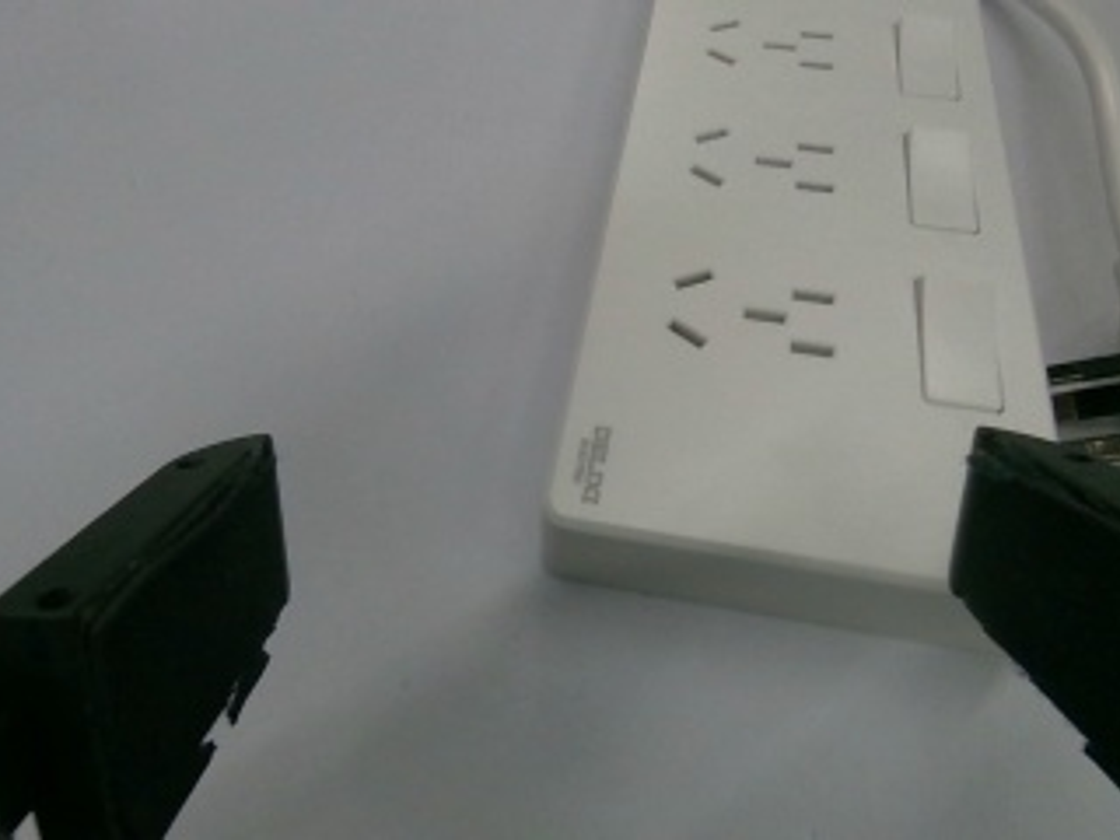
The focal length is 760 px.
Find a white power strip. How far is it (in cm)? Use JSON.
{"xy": [810, 344], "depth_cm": 14.3}
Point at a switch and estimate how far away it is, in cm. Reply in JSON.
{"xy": [939, 148], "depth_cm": 16.9}
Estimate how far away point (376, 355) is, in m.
0.177
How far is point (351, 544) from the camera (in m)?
0.152
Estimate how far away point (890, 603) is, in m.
0.127
